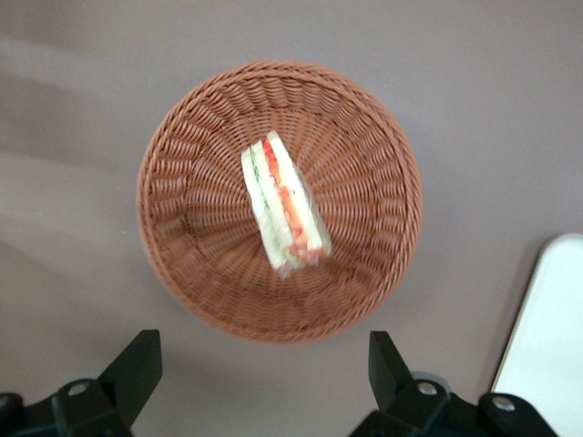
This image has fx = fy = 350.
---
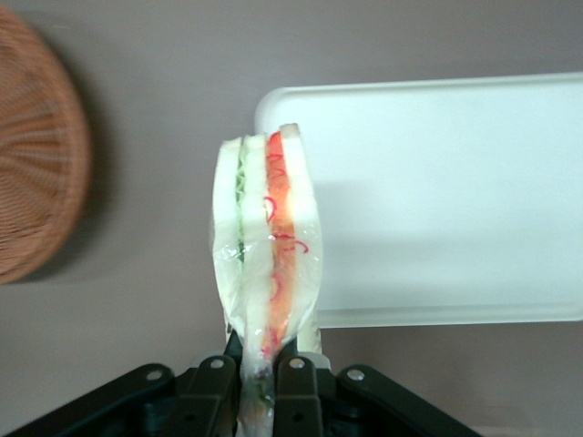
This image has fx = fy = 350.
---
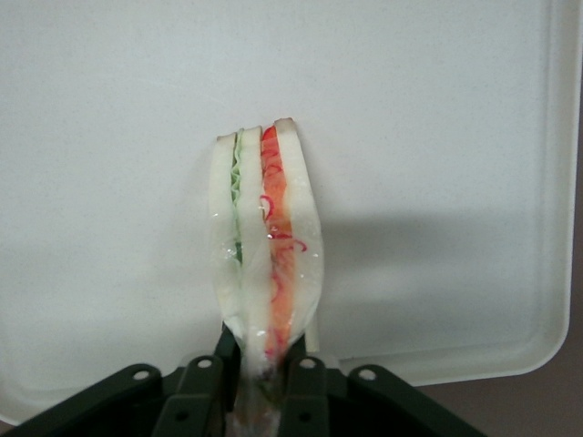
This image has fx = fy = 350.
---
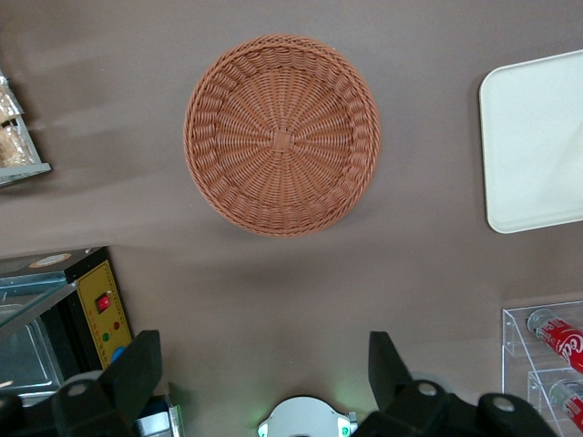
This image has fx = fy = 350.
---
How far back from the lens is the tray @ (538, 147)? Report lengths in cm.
56.1 centimeters.
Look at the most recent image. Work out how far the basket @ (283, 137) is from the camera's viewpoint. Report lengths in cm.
56.3 centimeters.
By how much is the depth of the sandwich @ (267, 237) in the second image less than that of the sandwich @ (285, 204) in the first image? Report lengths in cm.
16.4 centimeters.
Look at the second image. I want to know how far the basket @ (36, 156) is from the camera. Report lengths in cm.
37.7 centimeters.
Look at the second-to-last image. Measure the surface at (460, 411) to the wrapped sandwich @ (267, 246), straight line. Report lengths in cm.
20.5 centimeters.
